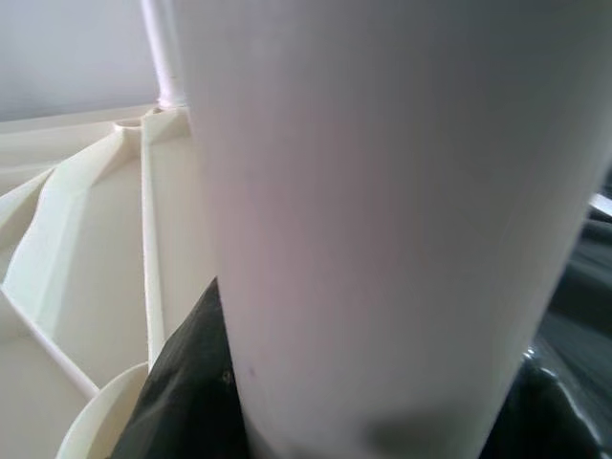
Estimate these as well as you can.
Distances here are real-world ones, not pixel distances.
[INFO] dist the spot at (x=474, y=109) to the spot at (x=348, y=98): 0.014 m
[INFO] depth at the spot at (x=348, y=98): 0.043 m
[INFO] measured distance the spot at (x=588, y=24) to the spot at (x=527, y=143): 0.013 m
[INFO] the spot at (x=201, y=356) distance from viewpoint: 0.060 m
